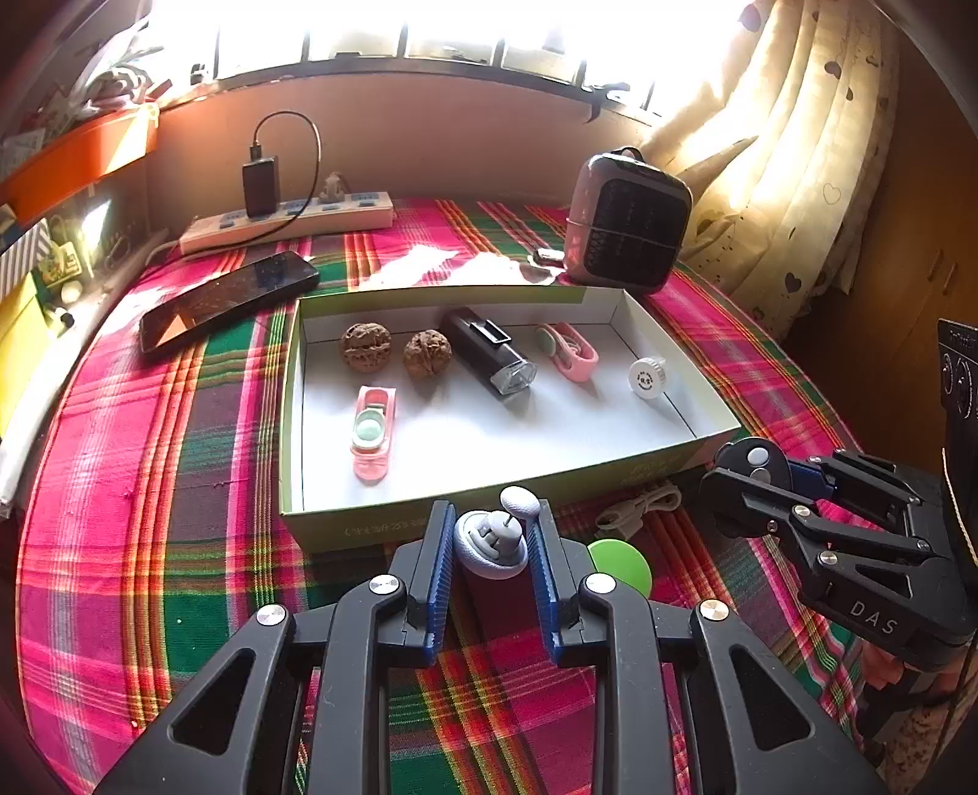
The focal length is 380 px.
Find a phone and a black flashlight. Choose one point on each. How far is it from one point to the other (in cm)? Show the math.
Phone: pixel (227, 300), depth ≈ 23.0 cm
Black flashlight: pixel (489, 352), depth ≈ 21.4 cm
Difference in the image plane ≈ 20.9 cm
Depth difference = 23.0 - 21.4 = 1.6 cm
Distance = sqrt(difference in the image plane^2 + depth difference^2) = sqrt(20.9^2 + 1.6^2) = 21.0 cm
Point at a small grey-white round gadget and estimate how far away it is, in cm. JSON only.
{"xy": [489, 542], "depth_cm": 10.7}
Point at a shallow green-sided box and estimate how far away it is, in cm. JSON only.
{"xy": [343, 526], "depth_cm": 12.8}
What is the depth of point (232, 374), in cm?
19.7
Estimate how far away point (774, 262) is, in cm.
61.3
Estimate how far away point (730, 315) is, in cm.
39.6
